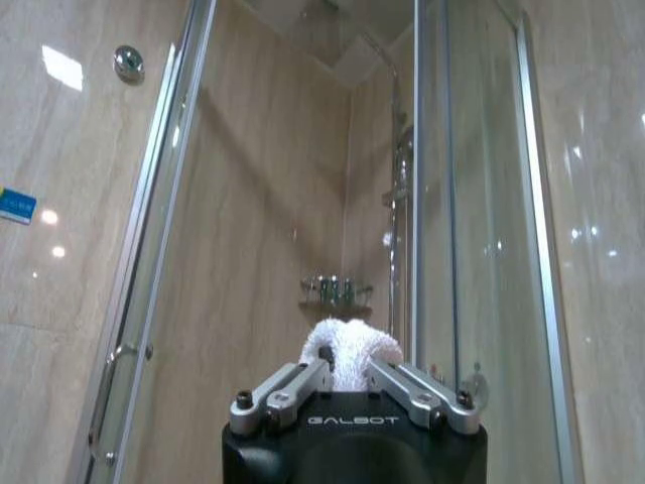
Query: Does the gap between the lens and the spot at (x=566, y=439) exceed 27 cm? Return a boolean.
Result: True
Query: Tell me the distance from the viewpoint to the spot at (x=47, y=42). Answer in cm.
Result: 99.4 cm.
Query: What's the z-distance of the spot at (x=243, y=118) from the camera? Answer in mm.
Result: 1312 mm.
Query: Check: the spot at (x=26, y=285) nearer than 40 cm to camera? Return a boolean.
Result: False
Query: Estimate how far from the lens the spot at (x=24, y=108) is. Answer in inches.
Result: 36.8 in.
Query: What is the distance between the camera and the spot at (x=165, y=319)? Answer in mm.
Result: 1027 mm.
